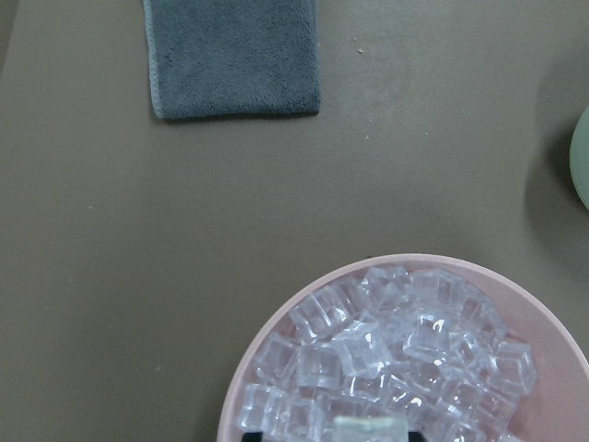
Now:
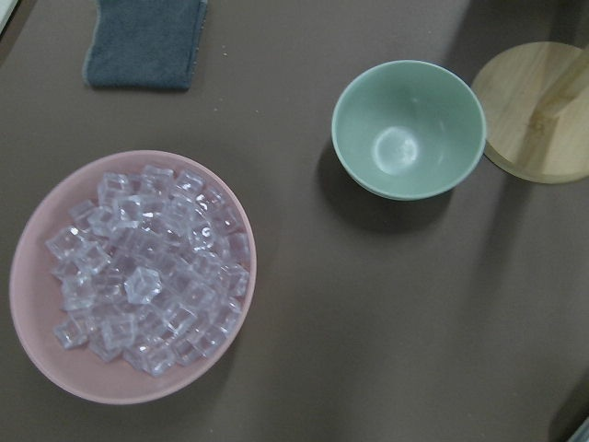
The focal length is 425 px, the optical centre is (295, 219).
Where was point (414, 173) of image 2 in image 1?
out of view
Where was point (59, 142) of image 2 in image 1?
[139, 215]
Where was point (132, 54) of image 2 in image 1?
[225, 63]
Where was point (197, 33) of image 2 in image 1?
[316, 22]
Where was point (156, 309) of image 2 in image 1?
out of view
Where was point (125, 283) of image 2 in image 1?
out of view
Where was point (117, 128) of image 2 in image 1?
[228, 183]
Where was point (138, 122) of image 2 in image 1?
[258, 169]
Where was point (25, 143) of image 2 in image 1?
[81, 224]
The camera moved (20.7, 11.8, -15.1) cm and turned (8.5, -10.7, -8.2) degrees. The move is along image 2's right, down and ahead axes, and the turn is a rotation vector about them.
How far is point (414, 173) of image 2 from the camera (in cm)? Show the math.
In image 1: out of view, so can't triangulate
Depth by eye ≈ 41.0 cm
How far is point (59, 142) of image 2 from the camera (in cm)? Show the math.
In image 1: (139, 215)
Lens distortion: small
Corrected for the turn = (139, 215) rotated by (-8.5, 10.7, 8.2) degrees = (221, 261)
Disparity in x = 221 − 59 = 162 px
Pixels from centre = 221 − 295 = -74 px
Depth = (focal length × move right − pixels from centre × move ahead) / disparity = (425 × 20.7 − (-74) × (-15.1)) / 162 = (8797.5 − 1117.4) / 162 = 7680.1 / 162 = 47.4 cm
